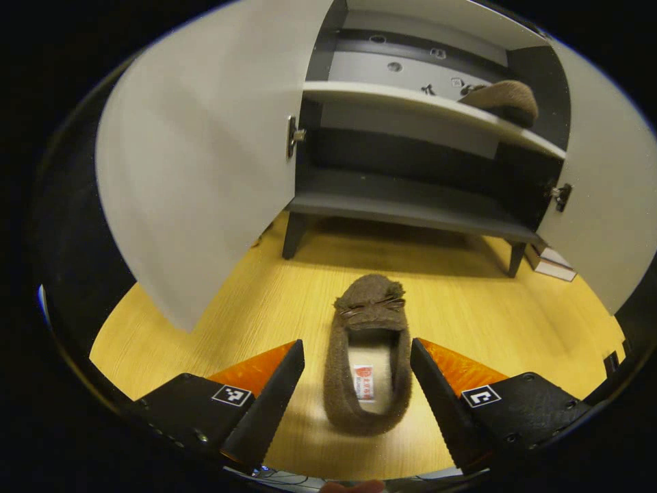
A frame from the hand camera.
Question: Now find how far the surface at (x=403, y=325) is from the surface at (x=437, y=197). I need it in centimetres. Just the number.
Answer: 28.5

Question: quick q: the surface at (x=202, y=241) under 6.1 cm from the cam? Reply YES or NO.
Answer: NO

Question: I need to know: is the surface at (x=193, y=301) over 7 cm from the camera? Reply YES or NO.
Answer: YES

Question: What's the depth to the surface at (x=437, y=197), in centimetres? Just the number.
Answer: 35.6

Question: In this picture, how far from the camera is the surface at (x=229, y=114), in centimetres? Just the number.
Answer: 11.4

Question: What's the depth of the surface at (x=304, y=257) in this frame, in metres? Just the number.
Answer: 0.373

